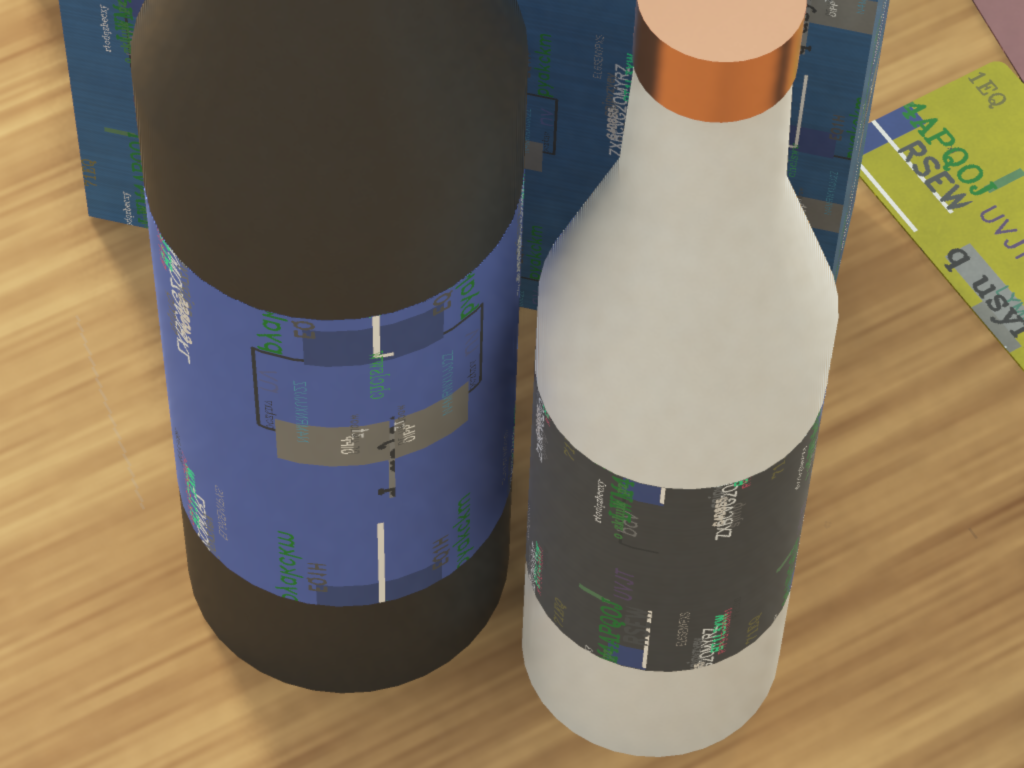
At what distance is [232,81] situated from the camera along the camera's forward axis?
2.030ft

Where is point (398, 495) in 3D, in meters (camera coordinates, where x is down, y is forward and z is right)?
(0.023, 0.715, -0.024)

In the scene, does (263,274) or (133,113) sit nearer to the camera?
(263,274)

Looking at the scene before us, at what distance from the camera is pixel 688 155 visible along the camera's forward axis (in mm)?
615

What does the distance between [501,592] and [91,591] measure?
0.096m

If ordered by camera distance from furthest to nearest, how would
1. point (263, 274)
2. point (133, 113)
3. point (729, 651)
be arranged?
point (133, 113) → point (729, 651) → point (263, 274)

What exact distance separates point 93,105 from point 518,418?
12.7cm

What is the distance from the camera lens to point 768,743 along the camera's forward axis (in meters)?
0.777

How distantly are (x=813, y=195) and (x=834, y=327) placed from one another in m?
0.111

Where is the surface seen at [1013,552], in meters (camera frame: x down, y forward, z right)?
(0.040, 0.807, 0.119)

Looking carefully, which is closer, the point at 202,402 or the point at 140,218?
the point at 202,402

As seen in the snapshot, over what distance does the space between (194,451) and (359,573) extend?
45mm

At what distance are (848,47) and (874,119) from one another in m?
0.147

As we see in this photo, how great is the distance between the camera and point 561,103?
30.43 inches

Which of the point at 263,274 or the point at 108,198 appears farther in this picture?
the point at 108,198

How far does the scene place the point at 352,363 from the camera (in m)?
0.670

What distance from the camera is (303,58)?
2.005 feet

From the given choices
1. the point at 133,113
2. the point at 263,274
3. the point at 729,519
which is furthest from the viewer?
the point at 133,113

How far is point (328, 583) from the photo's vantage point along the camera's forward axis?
74.1cm

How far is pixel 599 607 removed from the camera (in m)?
0.726

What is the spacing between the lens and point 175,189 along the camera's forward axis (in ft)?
2.116

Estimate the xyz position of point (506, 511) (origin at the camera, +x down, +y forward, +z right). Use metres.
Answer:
(0.029, 0.771, -0.001)

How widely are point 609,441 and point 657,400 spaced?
0.064 feet
